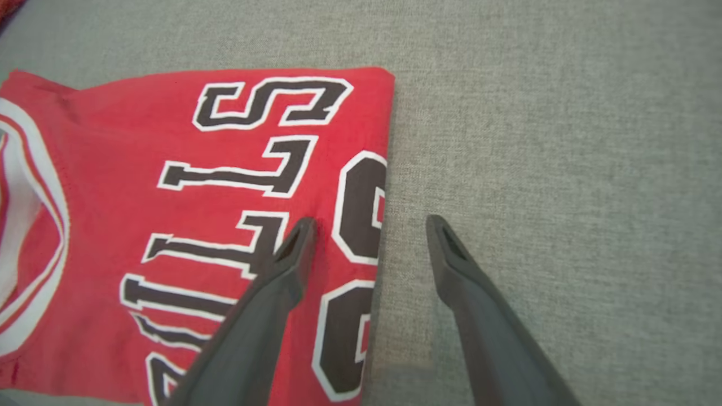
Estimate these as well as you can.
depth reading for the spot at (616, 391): 3.6in.
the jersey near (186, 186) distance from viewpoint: 5.6in.
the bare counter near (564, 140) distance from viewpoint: 4.4in.
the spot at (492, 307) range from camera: 2.7in.
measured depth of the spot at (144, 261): 5.2in.
